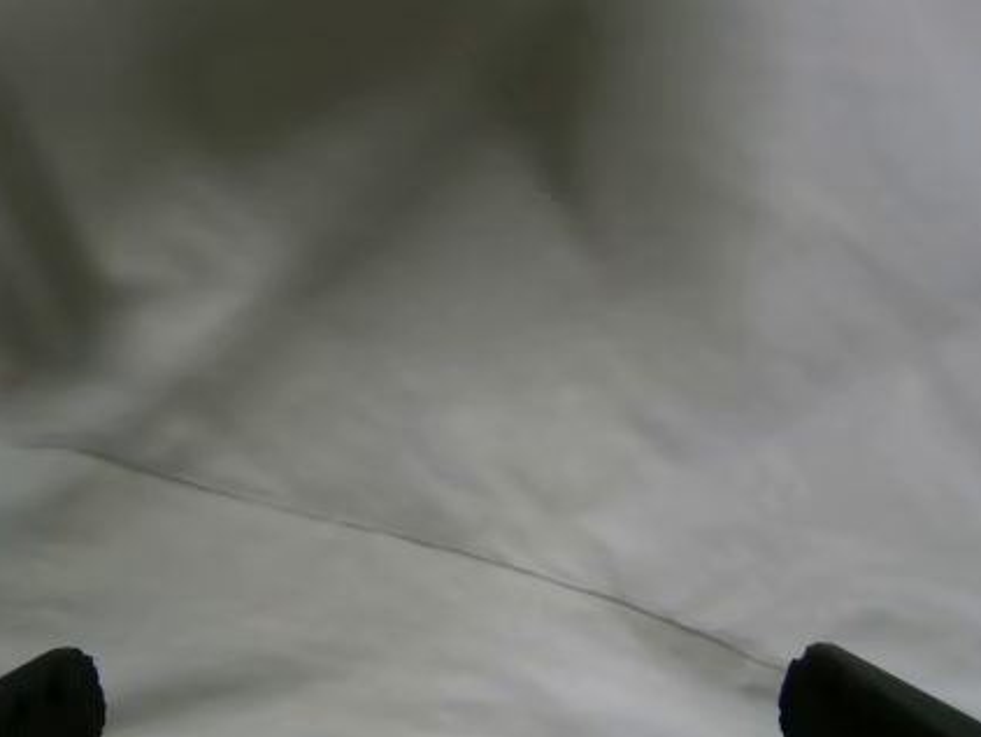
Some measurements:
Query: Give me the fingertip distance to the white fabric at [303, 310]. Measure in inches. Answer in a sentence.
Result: The gap between the jaw tips and the white fabric at [303, 310] is about 3.0 in.
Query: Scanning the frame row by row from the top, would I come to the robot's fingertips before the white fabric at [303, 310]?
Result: No.
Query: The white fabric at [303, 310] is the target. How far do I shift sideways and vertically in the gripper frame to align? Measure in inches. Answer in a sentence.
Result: In the end effector's frame, pointing the fingers straight at the white fabric at [303, 310] calls for a shift of 1.0 in to the left and 1.1 in up.
